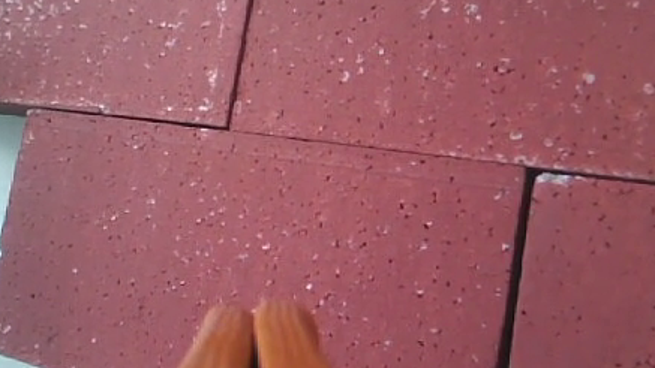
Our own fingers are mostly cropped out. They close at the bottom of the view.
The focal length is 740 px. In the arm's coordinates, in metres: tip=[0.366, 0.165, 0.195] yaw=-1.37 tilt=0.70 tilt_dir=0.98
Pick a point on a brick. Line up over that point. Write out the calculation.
Brick: pixel (526, 8)
Going straight down, the gripper lands at: (484, 306)
Error right in the image ≈ 0.016 m
Error up in the image ≈ 0.108 m
Image right, in the arm's axes = (cos(yaw), sin(yaw)) = (cos(-1.37), sin(-1.37)) = (0.199, -0.980)
Image up, in the arm's axes = (-sin(yaw), cos(yaw)) = (0.980, 0.199)
Move = error right × image right + error up × image up = 0.016 × (0.199, -0.980) + 0.108 × (0.980, 0.199) = (0.109, 0.006) m
Goal = tip + move = (0.366, 0.165) + (0.109, 0.006) = (0.475, 0.171) m
Distance to move = √(0.109² + 0.006²) = 0.109 m
Lined up already (within 0.02 m)? 0.109 ≥ 0.02, so no
